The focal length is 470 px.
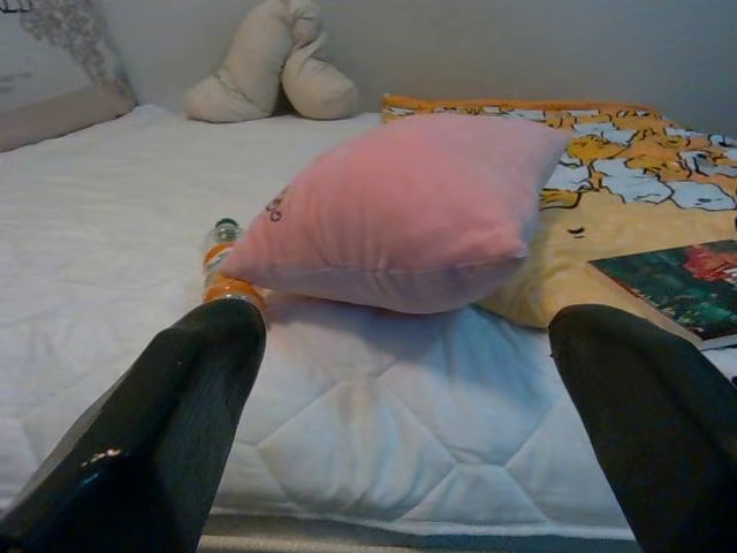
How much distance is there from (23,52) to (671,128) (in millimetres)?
1501

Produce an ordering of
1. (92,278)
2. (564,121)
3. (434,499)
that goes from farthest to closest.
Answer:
(564,121) > (92,278) > (434,499)

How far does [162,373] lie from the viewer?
6.7 cm

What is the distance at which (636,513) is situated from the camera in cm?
7.6

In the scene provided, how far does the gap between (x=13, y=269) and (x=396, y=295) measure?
458mm

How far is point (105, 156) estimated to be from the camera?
93.7cm

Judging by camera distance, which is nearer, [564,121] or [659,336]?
[659,336]

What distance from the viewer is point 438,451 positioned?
1.145ft

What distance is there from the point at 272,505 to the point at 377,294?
6.78 inches

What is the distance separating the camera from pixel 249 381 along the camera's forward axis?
0.10 meters

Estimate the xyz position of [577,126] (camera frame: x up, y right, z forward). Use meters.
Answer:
(0.362, 0.499, 1.156)

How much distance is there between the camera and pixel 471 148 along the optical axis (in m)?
0.42

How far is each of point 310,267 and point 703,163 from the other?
0.83 metres

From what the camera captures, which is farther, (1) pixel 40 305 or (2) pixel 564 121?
(2) pixel 564 121

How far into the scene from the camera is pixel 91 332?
1.416ft

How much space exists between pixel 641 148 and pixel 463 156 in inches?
29.90

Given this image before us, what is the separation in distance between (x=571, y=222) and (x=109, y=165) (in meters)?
0.81

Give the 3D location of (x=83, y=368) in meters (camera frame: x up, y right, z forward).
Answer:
(-0.080, -0.247, 0.398)

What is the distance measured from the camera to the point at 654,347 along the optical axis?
75 millimetres

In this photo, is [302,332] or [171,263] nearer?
[302,332]

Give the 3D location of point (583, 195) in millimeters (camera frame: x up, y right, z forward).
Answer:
(118, 315, 709)

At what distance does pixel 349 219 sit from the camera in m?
0.36

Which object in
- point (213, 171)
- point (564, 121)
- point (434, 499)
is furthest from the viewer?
point (564, 121)
